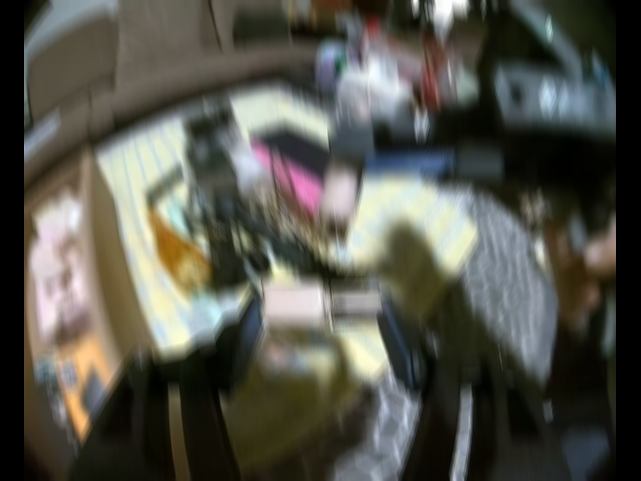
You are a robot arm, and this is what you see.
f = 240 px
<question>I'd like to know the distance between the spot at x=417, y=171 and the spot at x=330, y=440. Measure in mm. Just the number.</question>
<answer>217</answer>
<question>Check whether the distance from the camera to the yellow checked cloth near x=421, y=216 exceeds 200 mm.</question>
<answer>Yes.</answer>
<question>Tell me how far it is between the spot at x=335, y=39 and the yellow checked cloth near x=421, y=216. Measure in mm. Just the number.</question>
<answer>1472</answer>
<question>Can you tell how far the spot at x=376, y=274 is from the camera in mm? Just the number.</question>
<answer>255</answer>
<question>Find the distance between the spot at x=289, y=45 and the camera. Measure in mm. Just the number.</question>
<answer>1059</answer>
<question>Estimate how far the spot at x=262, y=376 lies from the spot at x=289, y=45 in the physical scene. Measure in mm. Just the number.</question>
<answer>1557</answer>
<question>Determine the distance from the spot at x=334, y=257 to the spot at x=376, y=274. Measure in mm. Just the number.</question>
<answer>51</answer>
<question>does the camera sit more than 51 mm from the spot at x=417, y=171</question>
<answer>Yes.</answer>
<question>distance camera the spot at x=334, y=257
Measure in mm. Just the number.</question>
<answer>261</answer>
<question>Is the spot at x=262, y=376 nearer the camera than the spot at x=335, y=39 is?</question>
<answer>Yes.</answer>
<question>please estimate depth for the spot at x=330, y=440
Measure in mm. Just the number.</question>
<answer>150</answer>
